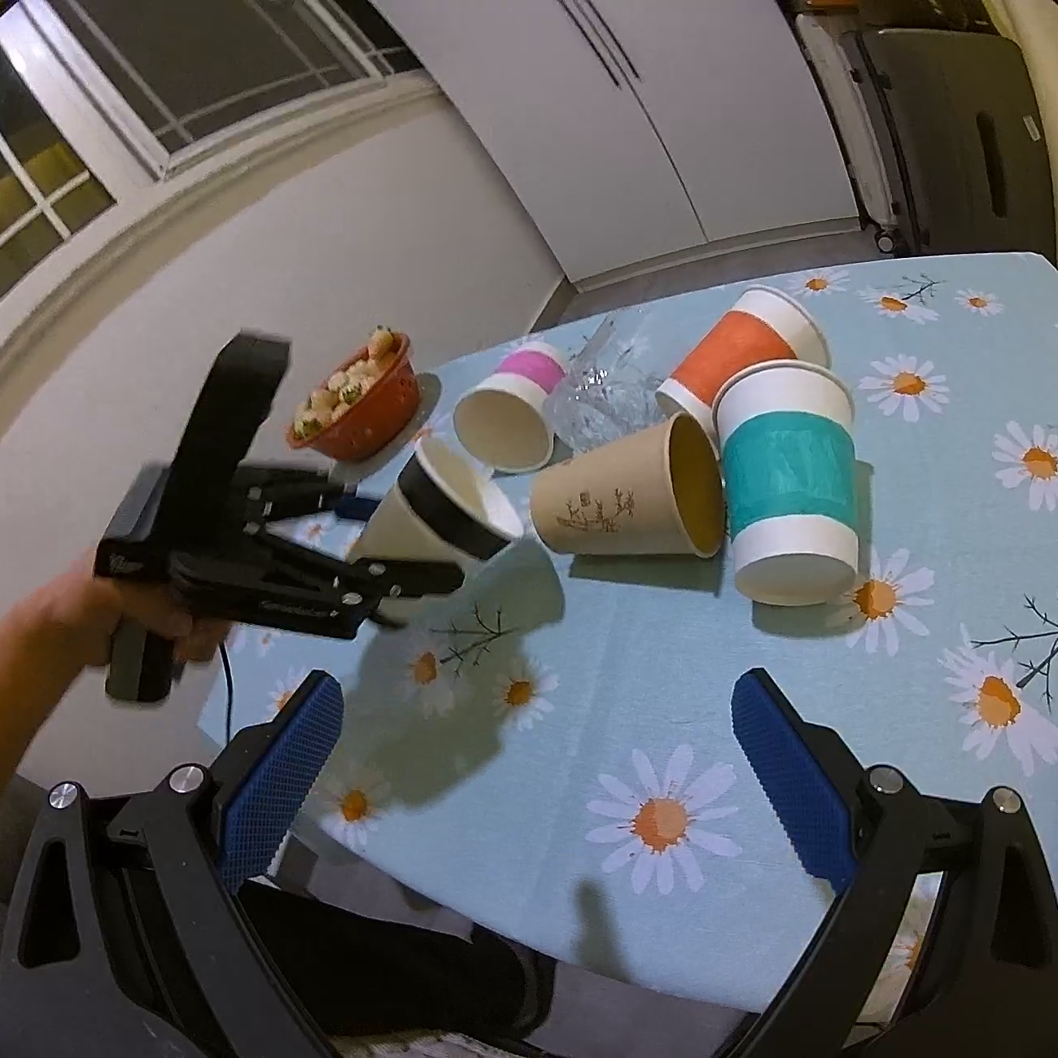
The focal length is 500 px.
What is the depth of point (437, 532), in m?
0.236
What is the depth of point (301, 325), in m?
0.808
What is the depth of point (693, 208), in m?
1.203
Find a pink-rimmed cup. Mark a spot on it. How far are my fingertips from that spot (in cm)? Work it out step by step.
Where the fingertips would meet: pixel (537, 679), depth ≈ 12.9 cm
Pink-rimmed cup: pixel (500, 424), depth ≈ 34.4 cm
Ahead = object depth - fingertip depth = 34.4 - 12.9 = 21.5 cm
Right of the fingertips ≈ -2.4 cm
Down from the fingertips ≈ -11.8 cm
Total distance = √(ahead² + right² + down²) = √(21.5² + (-2.4)² + (-11.8)²) = 24.6 cm
